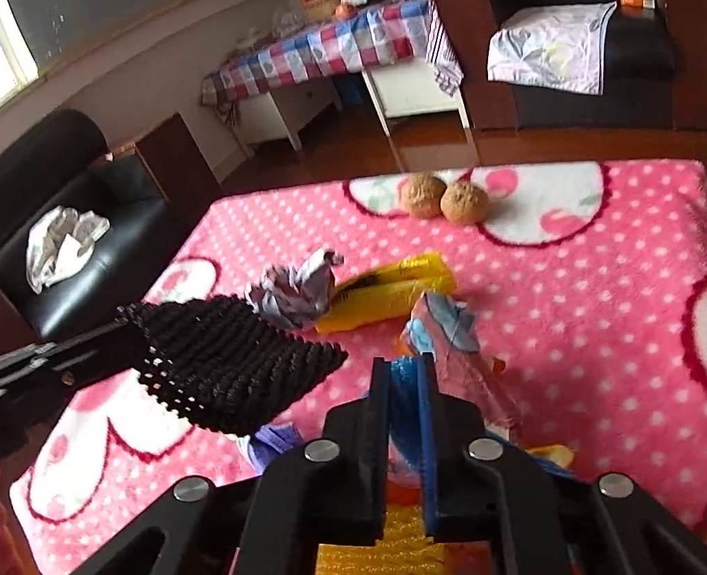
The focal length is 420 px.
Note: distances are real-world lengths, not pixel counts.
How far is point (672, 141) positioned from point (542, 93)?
1.496ft

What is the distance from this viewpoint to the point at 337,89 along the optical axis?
2.15 m

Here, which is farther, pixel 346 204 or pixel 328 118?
pixel 328 118

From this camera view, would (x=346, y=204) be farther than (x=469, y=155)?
No

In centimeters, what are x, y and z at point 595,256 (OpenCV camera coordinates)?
(15.8, -1.9, 24.5)

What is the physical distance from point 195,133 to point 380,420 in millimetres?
2165

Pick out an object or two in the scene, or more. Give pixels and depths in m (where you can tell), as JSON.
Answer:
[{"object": "blue foam net", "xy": [403, 398]}, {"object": "black foam net", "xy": [234, 370]}, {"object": "yellow wrapper", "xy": [392, 288], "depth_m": 0.270}, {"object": "printed packet", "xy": [447, 336], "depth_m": 0.192}]

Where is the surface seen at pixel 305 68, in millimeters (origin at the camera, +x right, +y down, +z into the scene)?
(-217, -902, 1594)

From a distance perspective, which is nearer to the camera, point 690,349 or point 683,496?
point 683,496

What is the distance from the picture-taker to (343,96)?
2158 millimetres

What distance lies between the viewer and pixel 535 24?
105.7 centimetres

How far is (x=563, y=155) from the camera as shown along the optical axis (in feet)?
3.81

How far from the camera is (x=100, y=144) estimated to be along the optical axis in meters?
1.36

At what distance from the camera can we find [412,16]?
1220mm

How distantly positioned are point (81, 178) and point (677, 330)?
1.67m

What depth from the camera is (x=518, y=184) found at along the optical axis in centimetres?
31.8

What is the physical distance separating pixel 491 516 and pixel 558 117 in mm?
1434

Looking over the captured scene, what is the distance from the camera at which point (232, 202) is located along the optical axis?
0.51m
